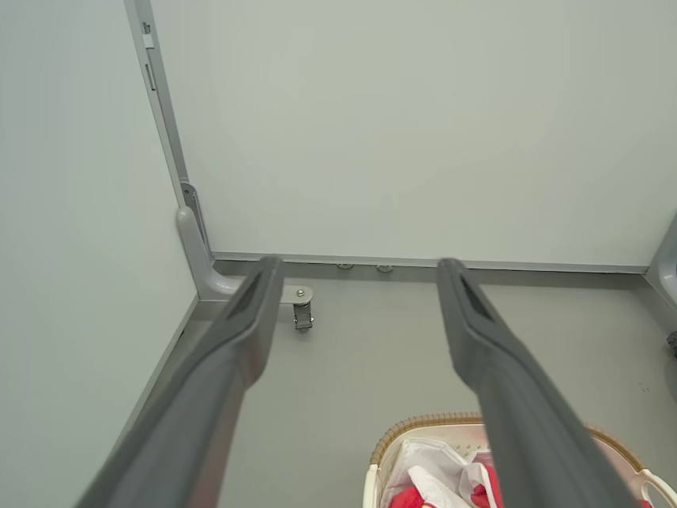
Query: Estimate how far the spot at pixel (5,498) lies from the spot at pixel (225,155) in the physical scene.
A. 54.1 centimetres
B. 35.6 centimetres
Result: A
Query: How much distance lies between the spot at pixel (80,1) and the spot at pixel (389,183), point to point?
A. 78.1 centimetres
B. 50.0 centimetres
Result: B
Query: Need the farther of the spot at pixel (5,498) and the spot at pixel (389,183) from the camera.
A. the spot at pixel (5,498)
B. the spot at pixel (389,183)
Result: B
Query: How far away from the viewer does the spot at pixel (268,216) sit?
A. 76.1 centimetres
B. 46.8 centimetres
C. 123.9 centimetres
D. 201.7 centimetres
Result: A
Query: Tell me how far into the scene the spot at pixel (80,1) sits, measured from the camera.
A. 132.4 centimetres
B. 38.3 centimetres
C. 71.2 centimetres
D. 246.0 centimetres
Result: B
Query: What distance is the spot at pixel (661,139) from the camera at?
A. 195.7 centimetres
B. 111.1 centimetres
C. 63.1 centimetres
Result: C
Query: Is the spot at pixel (408,254) located more distant from the camera compared to the spot at pixel (225,155)?
A. Yes
B. No
Result: A
